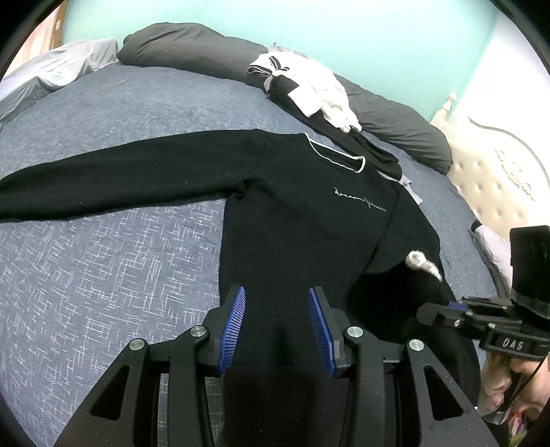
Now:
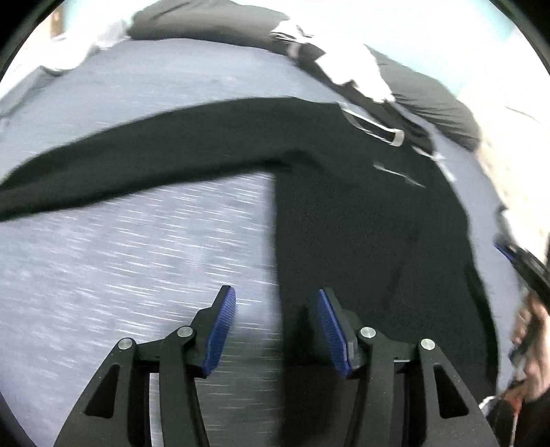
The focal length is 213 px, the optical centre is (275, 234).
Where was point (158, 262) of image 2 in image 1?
[122, 272]
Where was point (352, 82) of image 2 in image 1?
[323, 112]
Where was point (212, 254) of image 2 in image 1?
[170, 268]
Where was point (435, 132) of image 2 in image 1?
[405, 158]
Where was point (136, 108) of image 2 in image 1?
[116, 134]
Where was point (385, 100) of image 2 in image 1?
[352, 130]
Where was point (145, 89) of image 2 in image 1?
[126, 116]
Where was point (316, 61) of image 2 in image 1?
[289, 94]
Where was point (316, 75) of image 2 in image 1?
[287, 108]
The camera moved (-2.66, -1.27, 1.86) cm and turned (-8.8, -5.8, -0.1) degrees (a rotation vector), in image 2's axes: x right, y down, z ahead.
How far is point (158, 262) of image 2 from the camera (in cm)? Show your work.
Match in image 1: (122, 272)
Lens distortion: too large to triangulate
Depth ≈ 14.2 cm
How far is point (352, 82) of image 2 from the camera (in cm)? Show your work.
Match in image 1: (323, 112)
Lens distortion: too large to triangulate
Depth ≈ 46.3 cm
